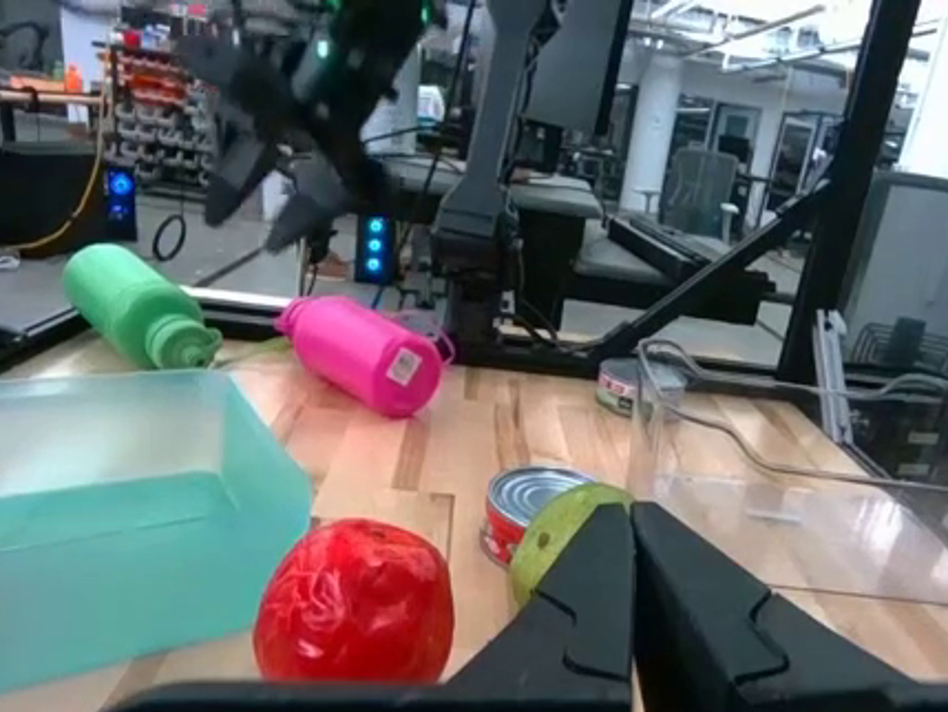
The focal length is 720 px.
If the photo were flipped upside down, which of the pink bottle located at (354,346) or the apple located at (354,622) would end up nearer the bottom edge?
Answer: the pink bottle
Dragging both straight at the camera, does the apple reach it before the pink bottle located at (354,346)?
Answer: yes
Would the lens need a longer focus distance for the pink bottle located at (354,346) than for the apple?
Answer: yes
